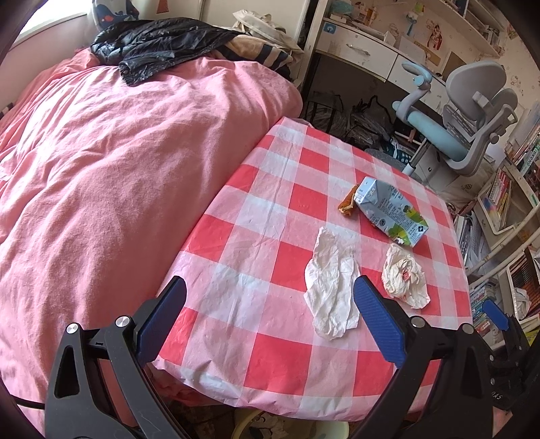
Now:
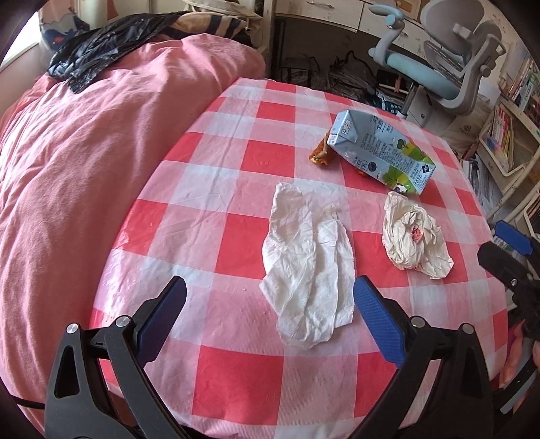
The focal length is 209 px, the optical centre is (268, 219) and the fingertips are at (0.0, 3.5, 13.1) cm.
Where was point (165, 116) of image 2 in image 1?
[226, 143]
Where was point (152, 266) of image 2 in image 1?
[223, 271]
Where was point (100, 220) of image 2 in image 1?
[172, 225]
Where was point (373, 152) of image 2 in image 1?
[385, 212]
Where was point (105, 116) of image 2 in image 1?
[176, 128]
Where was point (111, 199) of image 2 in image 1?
[182, 208]
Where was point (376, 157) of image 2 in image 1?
[386, 216]
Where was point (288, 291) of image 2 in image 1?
[320, 301]
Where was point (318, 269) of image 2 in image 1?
[339, 289]
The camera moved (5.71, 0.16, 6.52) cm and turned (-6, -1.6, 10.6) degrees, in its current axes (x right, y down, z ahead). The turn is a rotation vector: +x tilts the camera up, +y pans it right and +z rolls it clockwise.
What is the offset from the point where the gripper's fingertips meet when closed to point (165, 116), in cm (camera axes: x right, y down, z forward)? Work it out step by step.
Match in image 1: (226, 143)
Lens distortion: too large to triangulate
Depth by eye ~ 22.0 cm
Right of the camera ~ -13.3 cm
Down from the camera ~ -13.3 cm
From the fingertips = (right, down, depth) - fingertips = (-13.3, -13.3, 22.0) - (0.0, 3.5, 13.1) = (-13.3, -16.8, 8.9) cm
Between the fingers? no
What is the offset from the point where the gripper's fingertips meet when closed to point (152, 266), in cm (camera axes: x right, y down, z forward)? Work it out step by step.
Match in image 1: (223, 271)
Lens distortion: too large to triangulate
Depth by eye ~ 13.8 cm
Right of the camera ~ -8.9 cm
Down from the camera ~ 3.6 cm
From the fingertips = (right, down, depth) - fingertips = (-8.9, 3.6, 13.8) - (0.0, 3.5, 13.1) = (-8.9, 0.1, 0.7) cm
Between the fingers? no
